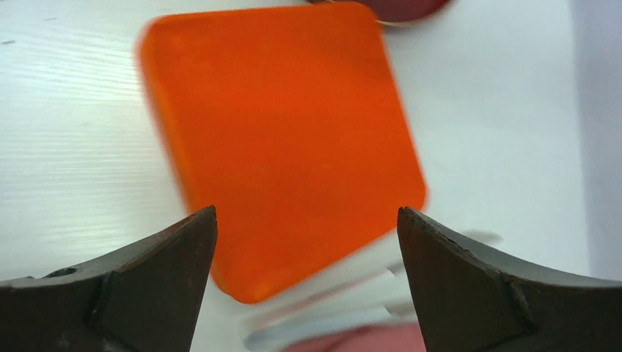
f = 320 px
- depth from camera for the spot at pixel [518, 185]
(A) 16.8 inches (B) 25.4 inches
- A
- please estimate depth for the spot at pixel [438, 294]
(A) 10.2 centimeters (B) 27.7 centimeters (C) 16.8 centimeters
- A
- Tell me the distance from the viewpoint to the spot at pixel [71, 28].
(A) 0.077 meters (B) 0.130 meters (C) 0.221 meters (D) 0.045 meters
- C
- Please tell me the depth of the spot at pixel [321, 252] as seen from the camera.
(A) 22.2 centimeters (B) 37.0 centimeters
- A
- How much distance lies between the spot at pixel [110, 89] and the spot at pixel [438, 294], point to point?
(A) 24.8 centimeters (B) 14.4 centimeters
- A
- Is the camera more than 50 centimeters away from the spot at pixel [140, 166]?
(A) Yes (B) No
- B
